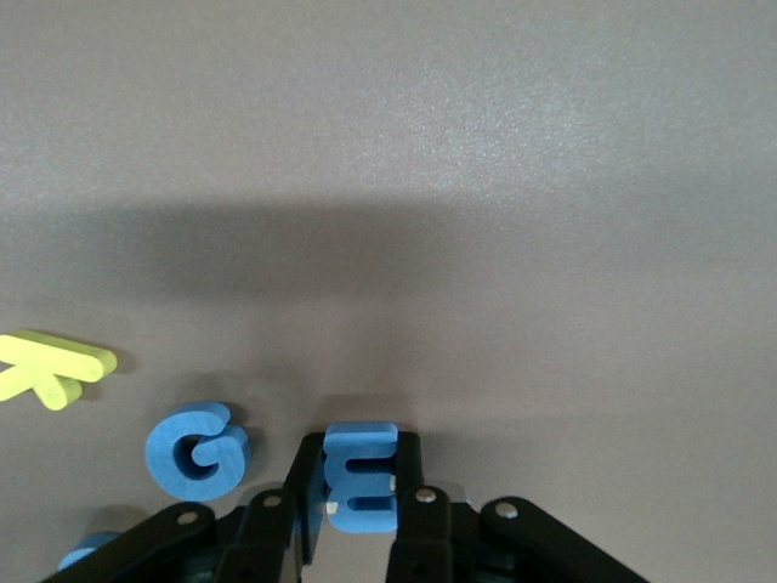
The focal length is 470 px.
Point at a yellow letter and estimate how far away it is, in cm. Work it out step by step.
Pixel: (50, 371)
Edges: (48, 408), (61, 337)
Apparent size = sqrt((61 - 48)^2 + (408 - 337)^2) = 72 px
Real size ≈ 2.2 cm
Depth = focal length * real size / apparent size = 470 * 2.2 / 72 = 14.4 cm
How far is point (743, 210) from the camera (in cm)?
14.0
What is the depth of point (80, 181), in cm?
13.8
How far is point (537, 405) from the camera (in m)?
0.152
